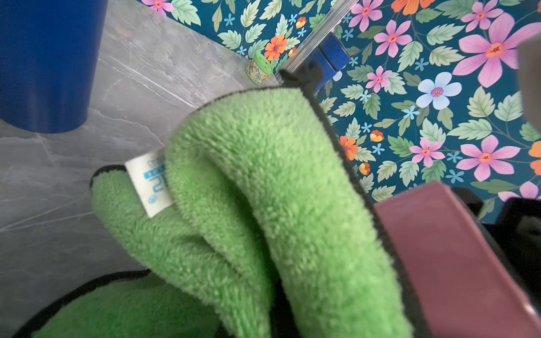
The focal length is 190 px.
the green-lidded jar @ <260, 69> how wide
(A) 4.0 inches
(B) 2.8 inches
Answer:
B
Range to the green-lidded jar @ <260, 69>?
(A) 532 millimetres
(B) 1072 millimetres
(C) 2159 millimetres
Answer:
A
